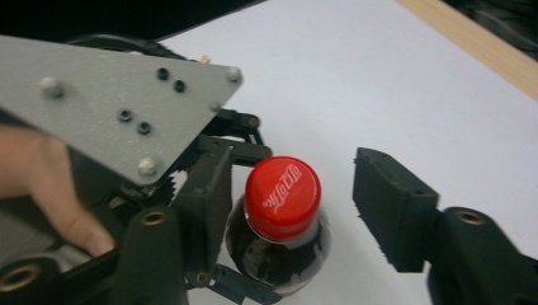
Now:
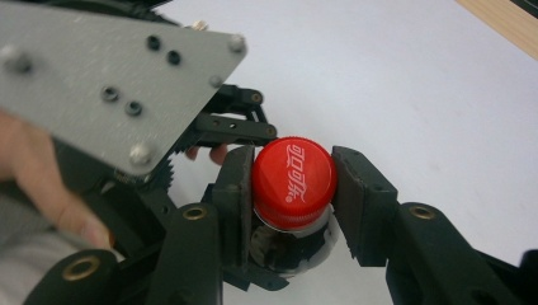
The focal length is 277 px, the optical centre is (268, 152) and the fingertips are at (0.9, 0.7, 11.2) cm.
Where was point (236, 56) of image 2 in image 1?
[233, 85]
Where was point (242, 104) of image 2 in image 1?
[241, 128]
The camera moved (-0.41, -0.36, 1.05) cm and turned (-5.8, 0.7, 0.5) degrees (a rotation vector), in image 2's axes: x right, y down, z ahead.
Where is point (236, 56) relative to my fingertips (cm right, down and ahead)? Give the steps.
Same point in image 1: (233, 85)
Lens distortion: small
Corrected for the turn = (233, 85) rotated by (5.8, -0.7, -0.5) degrees = (228, 55)
Shift in x = 228 - 236 = -8 px, too small to triangulate
Depth: about 9.5 cm
Right of the camera = (x - centre x) * depth / focal length = (236 - 268) * 9.5 / 277 = -1.1 cm
Down from the camera = (y - centre y) * depth / focal length = (56 - 152) * 9.5 / 277 = -3.3 cm
From the fingertips = (right, down, depth) - fingertips = (-1.1, -3.3, 9.5) - (0.9, 0.7, 11.2) = (-2.0, -4.0, -1.7) cm
If I closed now, would that point be between the fingertips? no
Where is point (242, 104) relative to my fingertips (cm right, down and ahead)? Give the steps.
Same point in image 1: (241, 128)
Lens distortion: small
Corrected for the turn = (241, 128) rotated by (5.8, -0.7, -0.5) degrees = (237, 100)
Shift in x = 237 - 242 = -5 px, too small to triangulate
Depth: about 16.3 cm
Right of the camera = (x - centre x) * depth / focal length = (242 - 268) * 16.3 / 277 = -1.5 cm
Down from the camera = (y - centre y) * depth / focal length = (104 - 152) * 16.3 / 277 = -2.8 cm
From the fingertips = (right, down, depth) - fingertips = (-1.5, -2.8, 16.3) - (0.9, 0.7, 11.2) = (-2.4, -3.5, 5.1) cm
If I closed now, would that point be between the fingertips? no
